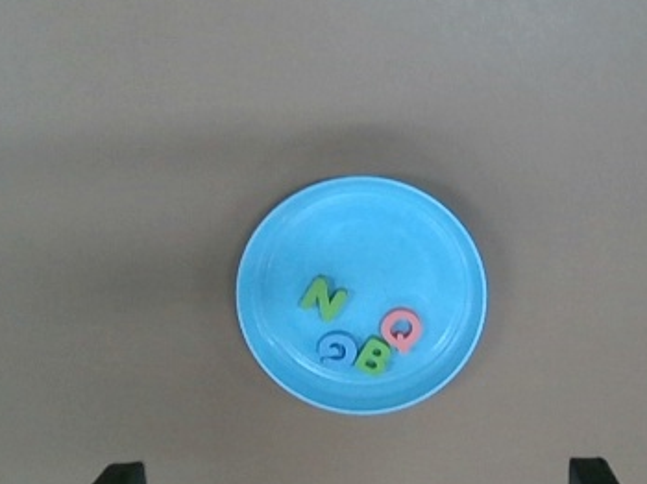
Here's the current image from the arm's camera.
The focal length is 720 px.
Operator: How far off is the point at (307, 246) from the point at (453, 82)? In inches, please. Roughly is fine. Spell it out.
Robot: seven inches
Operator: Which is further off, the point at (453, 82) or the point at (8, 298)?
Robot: the point at (8, 298)
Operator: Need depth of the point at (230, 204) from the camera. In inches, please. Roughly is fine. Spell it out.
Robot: twenty-three inches
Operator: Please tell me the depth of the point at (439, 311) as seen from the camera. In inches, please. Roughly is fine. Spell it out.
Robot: twenty-three inches
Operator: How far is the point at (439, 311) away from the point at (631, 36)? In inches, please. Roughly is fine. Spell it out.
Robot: ten inches
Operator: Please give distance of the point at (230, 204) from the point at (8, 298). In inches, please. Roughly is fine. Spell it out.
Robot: eight inches
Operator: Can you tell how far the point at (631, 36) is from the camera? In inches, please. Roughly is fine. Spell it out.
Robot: twenty inches
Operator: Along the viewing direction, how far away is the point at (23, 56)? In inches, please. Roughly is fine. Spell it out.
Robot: twenty-two inches
